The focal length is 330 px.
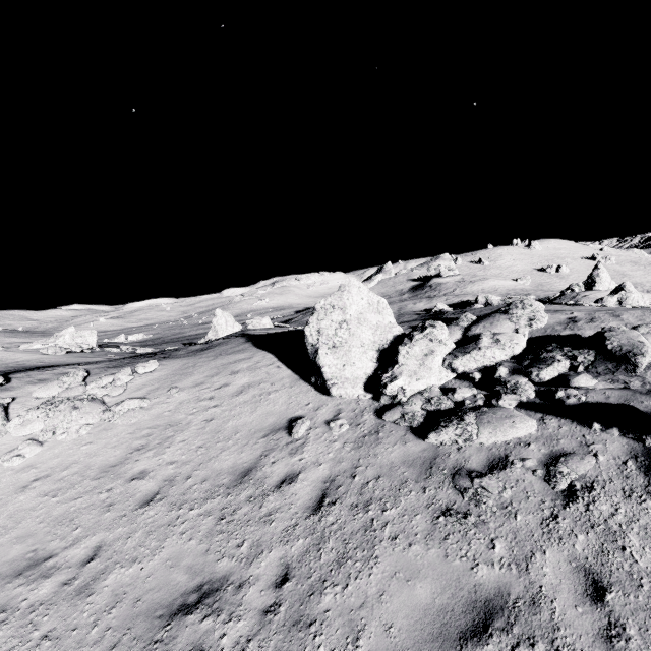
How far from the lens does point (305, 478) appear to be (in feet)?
22.9

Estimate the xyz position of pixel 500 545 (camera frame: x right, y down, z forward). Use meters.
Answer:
(2.47, 3.09, 4.57)

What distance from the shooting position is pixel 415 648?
3854mm

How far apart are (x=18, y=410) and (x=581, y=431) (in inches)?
687

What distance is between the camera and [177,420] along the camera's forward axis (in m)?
10.4

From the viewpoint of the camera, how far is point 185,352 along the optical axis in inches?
689

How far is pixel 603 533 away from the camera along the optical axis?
4.33 meters

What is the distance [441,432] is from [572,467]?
2177mm

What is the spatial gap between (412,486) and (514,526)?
1678 mm

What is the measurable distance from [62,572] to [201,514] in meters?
2.61

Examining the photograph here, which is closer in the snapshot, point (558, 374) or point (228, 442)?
point (558, 374)

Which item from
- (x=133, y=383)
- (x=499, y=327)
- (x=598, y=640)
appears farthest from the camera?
(x=133, y=383)

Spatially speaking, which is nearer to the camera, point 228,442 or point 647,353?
point 647,353

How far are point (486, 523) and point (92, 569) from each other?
7.11 m

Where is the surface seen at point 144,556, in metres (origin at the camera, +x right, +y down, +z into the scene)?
(-3.39, 4.34, 6.11)

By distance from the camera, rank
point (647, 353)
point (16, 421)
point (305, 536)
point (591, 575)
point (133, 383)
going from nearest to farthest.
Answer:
point (591, 575) < point (305, 536) < point (647, 353) < point (16, 421) < point (133, 383)

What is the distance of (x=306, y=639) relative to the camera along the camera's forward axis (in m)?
4.27

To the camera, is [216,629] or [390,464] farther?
[390,464]

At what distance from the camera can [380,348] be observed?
10.2m

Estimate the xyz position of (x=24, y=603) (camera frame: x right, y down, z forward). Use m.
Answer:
(-5.29, 4.90, 5.73)

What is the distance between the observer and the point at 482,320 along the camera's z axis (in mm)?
10453

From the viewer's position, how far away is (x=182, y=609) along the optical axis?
5.04m

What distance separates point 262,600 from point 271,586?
8.1 inches
